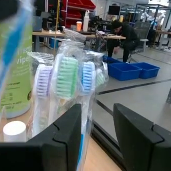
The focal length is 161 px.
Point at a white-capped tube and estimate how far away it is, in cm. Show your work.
Position in the image: (14, 131)
Edge pixels: (3, 131), (26, 131)
Size in the image = 26 - 3 = 23 px
True size ≈ 2.3 cm
Distance = focal length * true size / size in the image = 161 * 2.3 / 23 = 16.1 cm
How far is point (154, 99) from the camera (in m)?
2.417
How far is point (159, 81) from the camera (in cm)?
318.5
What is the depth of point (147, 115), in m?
1.986
